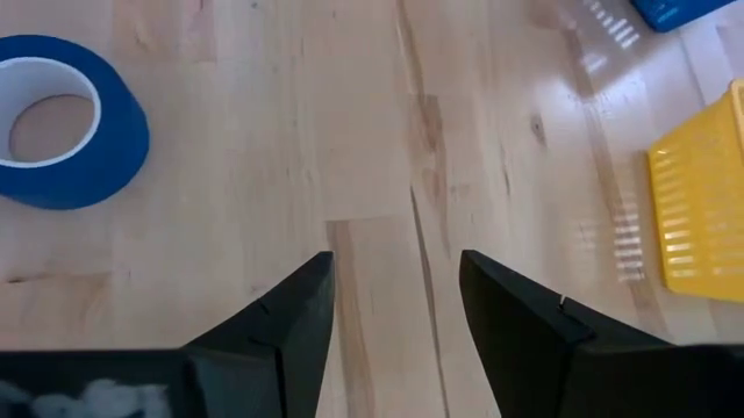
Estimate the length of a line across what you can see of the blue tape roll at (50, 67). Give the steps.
Physical size ≈ 6.1 cm
Edges: (74, 44), (74, 208)
Apparent size = 208 - 44 = 164 px
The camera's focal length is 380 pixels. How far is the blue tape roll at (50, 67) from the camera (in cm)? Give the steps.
Distance from the camera = focal length × physical size / apparent size = 380 × 6.1 / 164 = 14.1 cm
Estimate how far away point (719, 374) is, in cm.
3.9
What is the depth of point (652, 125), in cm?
24.0
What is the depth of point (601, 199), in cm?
21.7
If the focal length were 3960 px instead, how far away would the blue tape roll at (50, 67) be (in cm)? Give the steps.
Distance from the camera = focal length × physical size / apparent size = 3960 × 6.1 / 164 = 147.3 cm
